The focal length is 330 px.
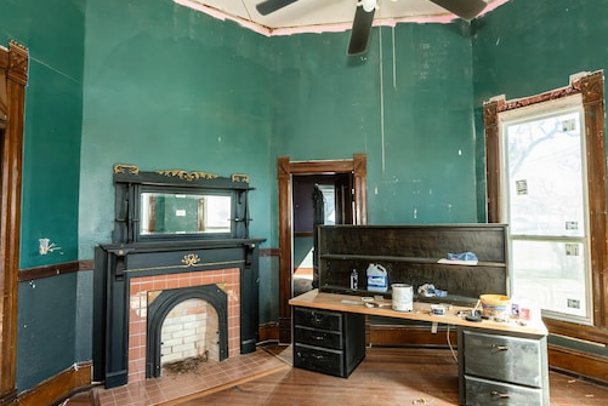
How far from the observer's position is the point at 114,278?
110 inches

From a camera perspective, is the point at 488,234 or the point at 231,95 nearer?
the point at 488,234

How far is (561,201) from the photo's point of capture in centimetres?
304

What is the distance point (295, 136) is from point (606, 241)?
3.07m

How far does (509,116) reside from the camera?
3.34 meters

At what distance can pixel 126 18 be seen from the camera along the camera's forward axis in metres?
3.08

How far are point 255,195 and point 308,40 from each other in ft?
6.40

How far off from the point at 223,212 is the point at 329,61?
2.14m

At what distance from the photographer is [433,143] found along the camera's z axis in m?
3.66

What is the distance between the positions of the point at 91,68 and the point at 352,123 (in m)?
2.60

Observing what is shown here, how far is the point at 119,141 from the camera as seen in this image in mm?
2977

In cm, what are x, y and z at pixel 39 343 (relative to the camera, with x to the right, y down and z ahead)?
(-196, 104, 240)

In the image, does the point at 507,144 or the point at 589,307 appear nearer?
the point at 589,307

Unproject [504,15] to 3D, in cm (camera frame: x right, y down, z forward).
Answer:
(206, -194, 341)

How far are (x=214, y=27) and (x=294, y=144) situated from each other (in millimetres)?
1521

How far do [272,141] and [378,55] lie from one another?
1.56 meters

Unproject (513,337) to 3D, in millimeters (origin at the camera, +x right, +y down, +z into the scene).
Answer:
(1503, 968, 2337)

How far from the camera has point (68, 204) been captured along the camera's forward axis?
268cm

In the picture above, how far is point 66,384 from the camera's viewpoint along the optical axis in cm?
261

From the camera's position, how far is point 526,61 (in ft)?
10.6

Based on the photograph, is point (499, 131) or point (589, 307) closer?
point (589, 307)
